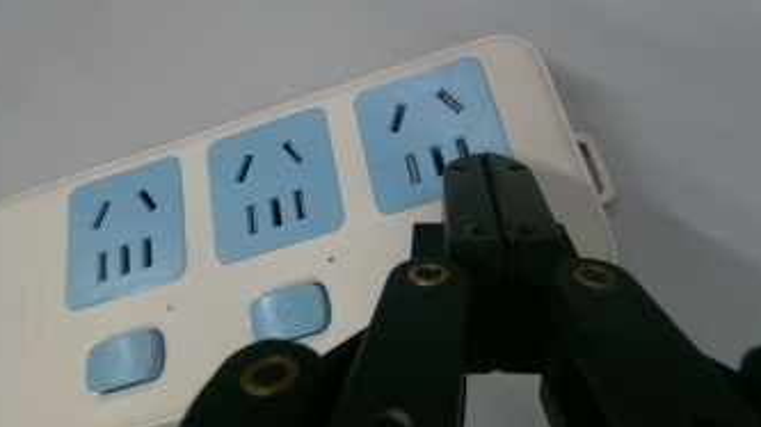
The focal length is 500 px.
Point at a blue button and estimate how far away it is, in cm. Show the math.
Position in the image: (126, 357)
Endpoints: (119, 336), (132, 387)
Size in the image = √((132 - 119)² + (387 - 336)²) = 53 px
Real size ≈ 1.2 cm
Distance from the camera = focal length × real size / size in the image = 500 × 1.2 / 53 = 11.3 cm
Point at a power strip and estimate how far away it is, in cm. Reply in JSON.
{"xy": [227, 240], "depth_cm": 12.0}
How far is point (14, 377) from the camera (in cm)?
12.0
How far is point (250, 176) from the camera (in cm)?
12.5
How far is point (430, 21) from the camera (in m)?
0.165
